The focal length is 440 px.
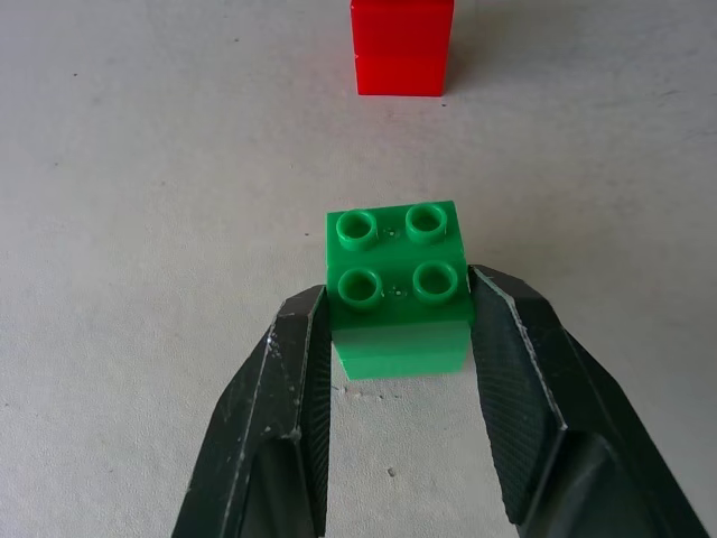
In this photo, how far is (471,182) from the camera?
0.143 metres

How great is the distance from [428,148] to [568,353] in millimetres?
101

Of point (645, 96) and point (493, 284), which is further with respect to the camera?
point (645, 96)

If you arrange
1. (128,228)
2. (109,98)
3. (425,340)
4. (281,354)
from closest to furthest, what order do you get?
(281,354), (425,340), (128,228), (109,98)

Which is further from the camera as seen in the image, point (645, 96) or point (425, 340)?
point (645, 96)

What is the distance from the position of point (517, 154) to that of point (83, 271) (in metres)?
0.150

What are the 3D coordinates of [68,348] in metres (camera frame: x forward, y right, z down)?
(0.136, -0.090, 0.024)

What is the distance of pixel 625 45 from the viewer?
15.9 cm

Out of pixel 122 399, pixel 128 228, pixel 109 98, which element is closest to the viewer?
pixel 122 399

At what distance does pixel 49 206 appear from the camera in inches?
6.15

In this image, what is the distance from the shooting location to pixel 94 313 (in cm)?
14.0

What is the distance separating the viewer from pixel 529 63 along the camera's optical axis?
6.30 inches

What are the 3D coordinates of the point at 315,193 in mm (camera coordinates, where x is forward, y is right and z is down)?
(147, -14, -26)

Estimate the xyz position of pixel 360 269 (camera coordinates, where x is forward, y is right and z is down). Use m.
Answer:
(0.101, 0.000, 0.000)

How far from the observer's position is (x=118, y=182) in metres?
0.158

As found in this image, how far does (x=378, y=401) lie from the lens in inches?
4.58

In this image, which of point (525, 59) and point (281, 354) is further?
point (525, 59)

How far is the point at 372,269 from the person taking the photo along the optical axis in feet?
0.330

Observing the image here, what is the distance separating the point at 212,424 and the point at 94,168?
13.7 cm

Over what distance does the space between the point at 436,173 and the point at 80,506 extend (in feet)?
0.469

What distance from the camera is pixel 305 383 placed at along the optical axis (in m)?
0.067

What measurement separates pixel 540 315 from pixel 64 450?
0.437 feet

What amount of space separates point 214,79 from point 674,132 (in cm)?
16.6
